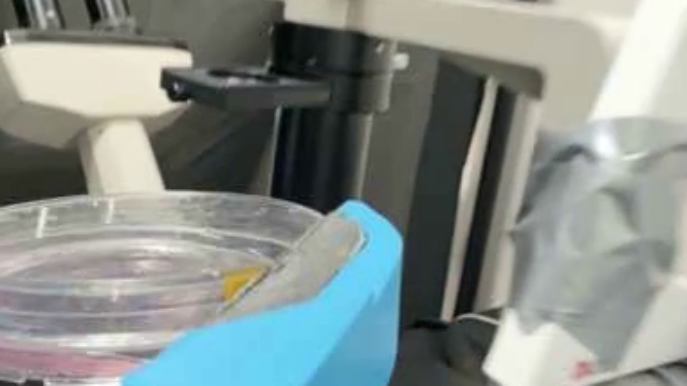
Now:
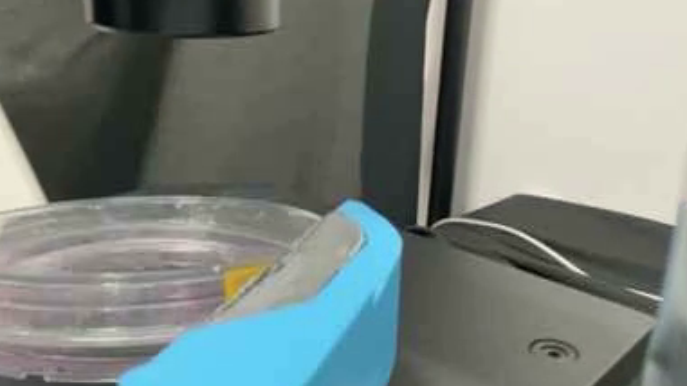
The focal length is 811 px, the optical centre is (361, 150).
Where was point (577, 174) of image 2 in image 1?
hidden
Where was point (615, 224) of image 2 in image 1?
hidden
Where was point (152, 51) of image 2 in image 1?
[248, 156]
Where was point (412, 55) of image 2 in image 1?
[454, 166]
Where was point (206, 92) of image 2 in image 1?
hidden
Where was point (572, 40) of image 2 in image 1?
hidden
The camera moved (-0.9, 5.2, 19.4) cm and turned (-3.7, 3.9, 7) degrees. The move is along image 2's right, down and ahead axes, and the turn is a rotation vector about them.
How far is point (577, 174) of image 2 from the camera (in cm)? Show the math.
In image 1: hidden, so can't triangulate
Estimated depth ~ 90.1 cm
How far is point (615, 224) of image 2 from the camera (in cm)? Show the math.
In image 1: hidden, so can't triangulate
Estimated depth ~ 83.5 cm
